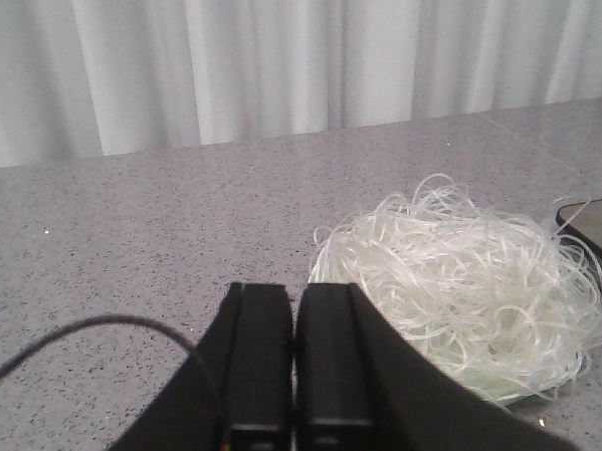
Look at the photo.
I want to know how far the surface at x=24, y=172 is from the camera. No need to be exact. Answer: 0.59 m.
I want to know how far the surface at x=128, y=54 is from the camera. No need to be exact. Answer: 0.60 m.
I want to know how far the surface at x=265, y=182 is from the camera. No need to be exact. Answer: 0.56 m.
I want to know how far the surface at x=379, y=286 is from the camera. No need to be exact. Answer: 0.31 m.
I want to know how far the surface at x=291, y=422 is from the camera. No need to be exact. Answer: 0.08 m.
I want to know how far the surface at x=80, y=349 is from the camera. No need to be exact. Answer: 0.35 m.
